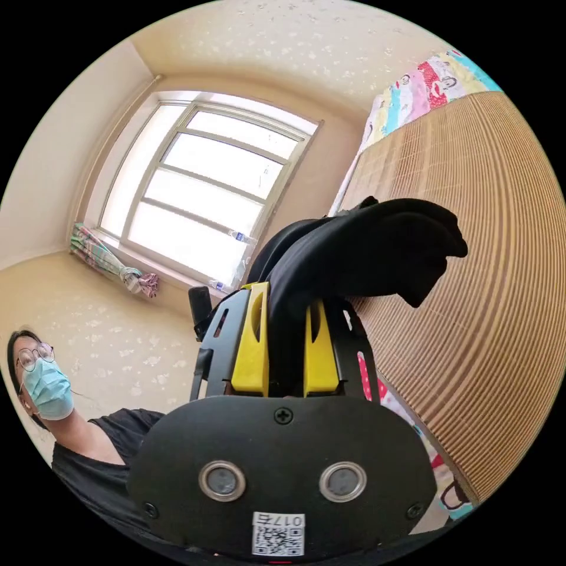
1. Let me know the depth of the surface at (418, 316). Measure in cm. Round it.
22 centimeters
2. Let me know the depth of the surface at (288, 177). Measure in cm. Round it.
110 centimeters
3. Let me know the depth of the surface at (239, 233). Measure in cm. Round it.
125 centimeters
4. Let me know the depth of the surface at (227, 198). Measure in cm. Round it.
124 centimeters
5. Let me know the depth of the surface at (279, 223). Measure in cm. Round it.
119 centimeters
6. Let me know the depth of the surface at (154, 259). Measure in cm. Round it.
127 centimeters
